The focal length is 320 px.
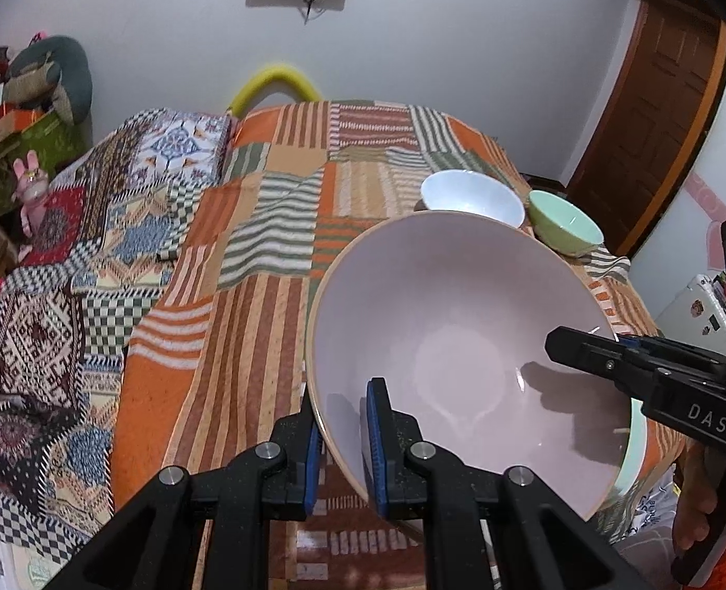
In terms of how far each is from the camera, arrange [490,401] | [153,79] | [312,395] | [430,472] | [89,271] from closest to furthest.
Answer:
1. [430,472]
2. [312,395]
3. [490,401]
4. [89,271]
5. [153,79]

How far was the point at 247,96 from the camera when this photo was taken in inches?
45.86

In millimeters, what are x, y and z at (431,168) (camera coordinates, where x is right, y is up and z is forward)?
(131, 240, 567)

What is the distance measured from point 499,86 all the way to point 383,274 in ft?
6.264

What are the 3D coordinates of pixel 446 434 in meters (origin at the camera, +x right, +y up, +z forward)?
(0.040, -0.066, 0.140)

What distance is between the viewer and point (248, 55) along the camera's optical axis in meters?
1.037

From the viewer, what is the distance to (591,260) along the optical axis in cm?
43.8

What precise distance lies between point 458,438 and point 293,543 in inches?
5.35

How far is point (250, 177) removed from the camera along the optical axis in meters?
0.518

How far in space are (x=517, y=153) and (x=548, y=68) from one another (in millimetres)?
668

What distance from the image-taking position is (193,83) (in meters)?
1.040

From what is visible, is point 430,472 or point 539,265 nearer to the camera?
point 430,472

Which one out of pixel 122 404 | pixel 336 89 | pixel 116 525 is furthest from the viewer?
pixel 336 89

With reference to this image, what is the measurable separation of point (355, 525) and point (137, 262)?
0.479m

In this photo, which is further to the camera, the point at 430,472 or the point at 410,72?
the point at 410,72

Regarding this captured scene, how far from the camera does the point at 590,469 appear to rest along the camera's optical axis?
10.3cm

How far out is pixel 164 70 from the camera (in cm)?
93.2

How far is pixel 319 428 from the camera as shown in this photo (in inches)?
3.46

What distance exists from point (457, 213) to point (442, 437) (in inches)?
4.35

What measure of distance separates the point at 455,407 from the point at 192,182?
1.941 ft

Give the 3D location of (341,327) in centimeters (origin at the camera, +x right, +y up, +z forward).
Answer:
(-0.8, -1.3, 12.3)

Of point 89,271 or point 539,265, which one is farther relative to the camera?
point 89,271

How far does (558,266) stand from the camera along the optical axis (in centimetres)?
15.5
